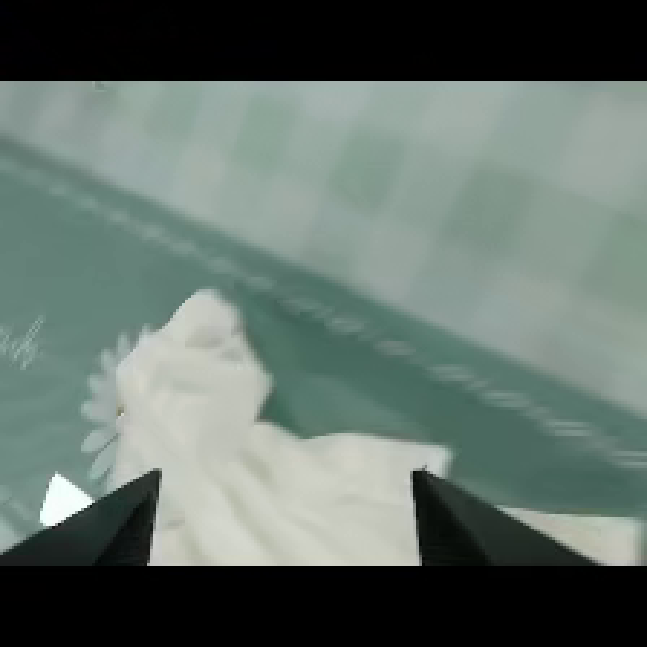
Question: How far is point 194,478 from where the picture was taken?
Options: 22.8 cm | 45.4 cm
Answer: 45.4 cm

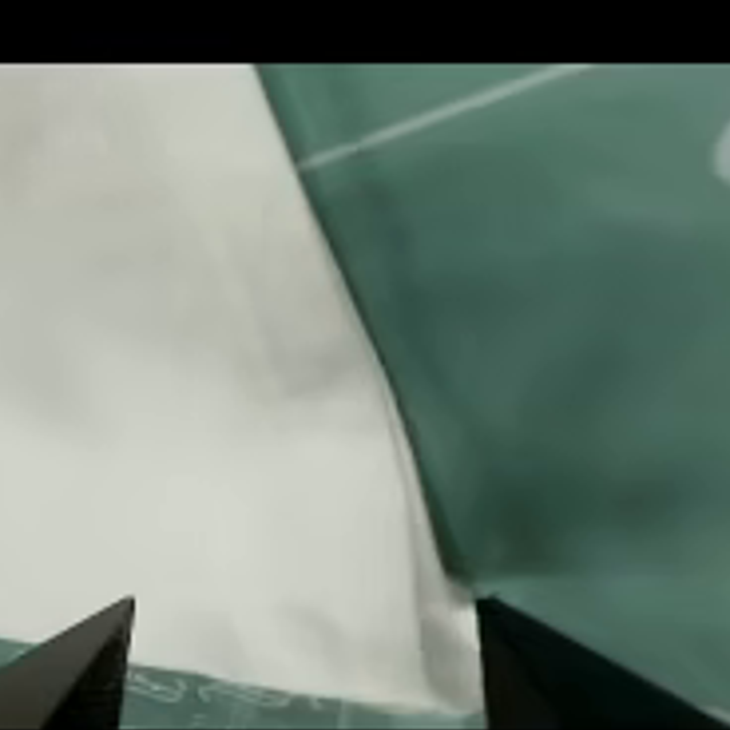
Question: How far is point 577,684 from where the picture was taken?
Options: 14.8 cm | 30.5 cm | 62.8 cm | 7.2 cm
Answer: 14.8 cm

